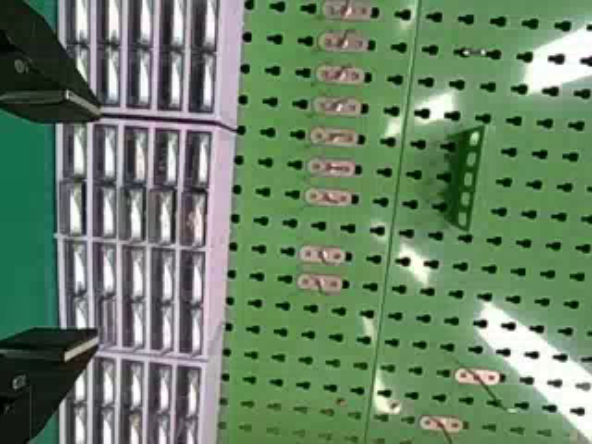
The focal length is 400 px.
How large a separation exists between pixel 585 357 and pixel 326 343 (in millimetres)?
459

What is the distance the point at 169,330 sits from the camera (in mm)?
555

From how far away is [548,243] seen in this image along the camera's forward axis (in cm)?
69.3

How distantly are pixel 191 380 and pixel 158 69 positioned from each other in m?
0.43

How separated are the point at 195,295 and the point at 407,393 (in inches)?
17.60

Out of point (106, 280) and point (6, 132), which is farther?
point (106, 280)

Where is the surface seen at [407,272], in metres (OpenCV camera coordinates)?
(0.193, 0.088, 0.702)

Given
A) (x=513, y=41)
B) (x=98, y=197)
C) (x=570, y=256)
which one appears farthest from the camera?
(x=570, y=256)

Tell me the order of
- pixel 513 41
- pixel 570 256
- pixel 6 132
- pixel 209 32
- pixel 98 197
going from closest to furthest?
pixel 6 132 → pixel 209 32 → pixel 98 197 → pixel 513 41 → pixel 570 256

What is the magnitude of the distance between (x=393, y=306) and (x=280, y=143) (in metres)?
0.34

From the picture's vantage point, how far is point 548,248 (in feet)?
2.28

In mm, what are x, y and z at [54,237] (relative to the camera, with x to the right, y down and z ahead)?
(-336, 22, 536)

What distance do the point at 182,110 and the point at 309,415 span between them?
22.94 inches

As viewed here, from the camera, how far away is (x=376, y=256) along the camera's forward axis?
0.71m

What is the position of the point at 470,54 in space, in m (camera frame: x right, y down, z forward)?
(0.279, -0.268, 0.652)

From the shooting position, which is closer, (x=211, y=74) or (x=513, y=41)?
(x=211, y=74)

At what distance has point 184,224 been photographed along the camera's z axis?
53.5cm

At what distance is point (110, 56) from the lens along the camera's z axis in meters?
0.50

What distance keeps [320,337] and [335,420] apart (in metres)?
0.17

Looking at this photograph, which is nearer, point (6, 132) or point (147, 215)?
point (6, 132)

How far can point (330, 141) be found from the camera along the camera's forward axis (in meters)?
0.67

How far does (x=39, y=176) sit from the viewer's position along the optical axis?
0.49 m

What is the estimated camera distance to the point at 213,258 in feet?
1.87
